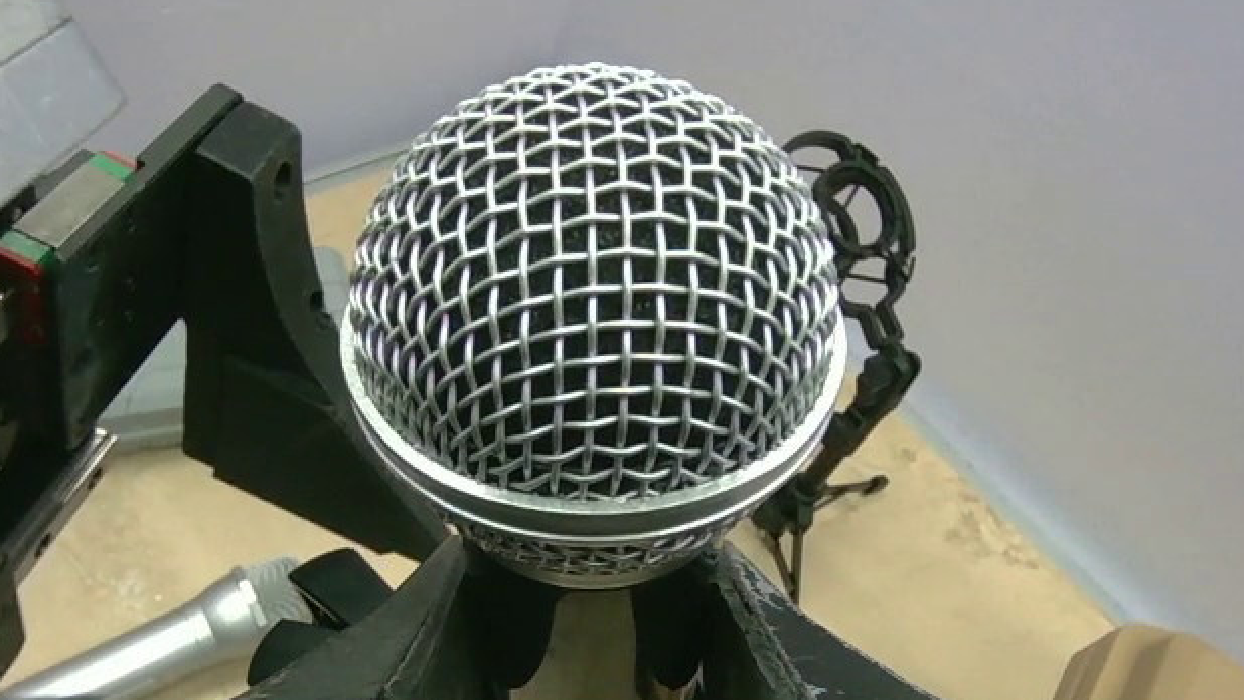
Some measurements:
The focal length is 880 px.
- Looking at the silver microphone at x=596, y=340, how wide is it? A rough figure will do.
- 5 cm
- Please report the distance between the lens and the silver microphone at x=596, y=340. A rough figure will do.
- 8 cm
